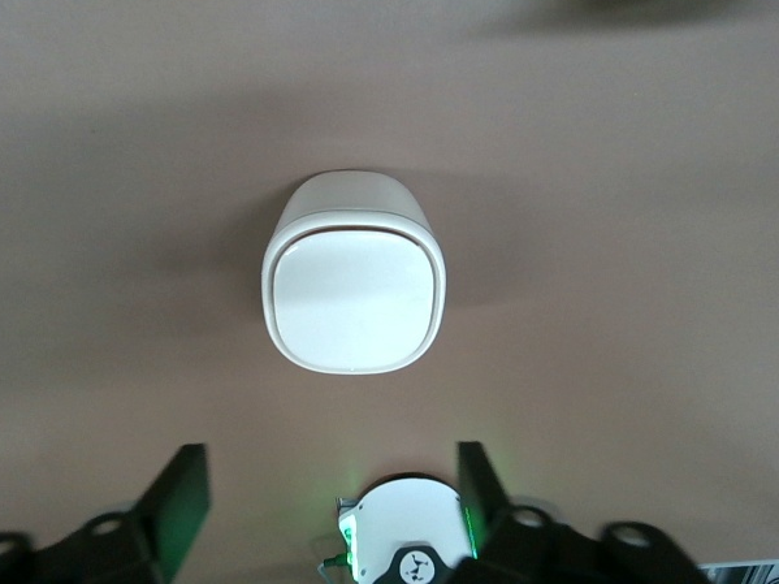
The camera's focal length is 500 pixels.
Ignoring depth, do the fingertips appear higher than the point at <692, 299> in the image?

Nope

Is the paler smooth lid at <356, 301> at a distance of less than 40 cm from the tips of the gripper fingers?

Yep

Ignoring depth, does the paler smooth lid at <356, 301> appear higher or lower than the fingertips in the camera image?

Higher

